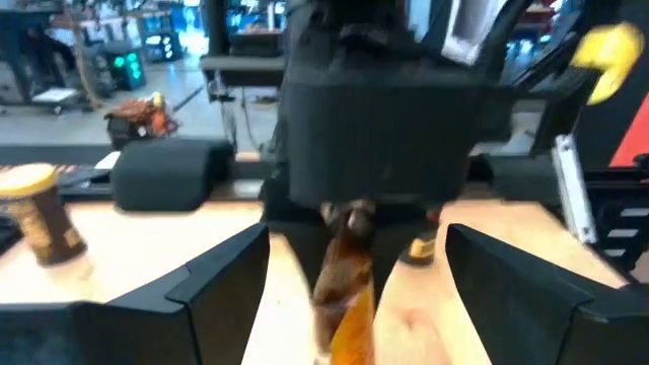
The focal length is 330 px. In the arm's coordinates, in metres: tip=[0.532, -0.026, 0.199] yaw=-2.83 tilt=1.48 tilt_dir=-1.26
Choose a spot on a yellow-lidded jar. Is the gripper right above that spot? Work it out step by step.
Yellow-lidded jar: pixel (30, 198)
Spot straight below the gripper: (354, 317)
Offset right in the image: about -0.315 m
Offset up in the image: about 0.201 m
Image right, in the arm's axes = (cos(yaw), sin(yaw)) = (cos(-2.83), sin(-2.83)) = (-0.952, -0.307)
Image up, in the arm's axes = (-sin(yaw), cos(yaw)) = (0.307, -0.952)
Move = offset right * image right + offset up * image up = -0.315 * (-0.952, -0.307) + 0.201 * (0.307, -0.952) = (0.362, -0.095) m
New position = tip + move = (0.532, -0.026) + (0.362, -0.095) = (0.894, -0.121) m
Distance to move = sqrt(0.362^2 + (-0.095)^2) = 0.374 m
Lined up (within 0.02 m)? 0.374 >= 0.02, so no
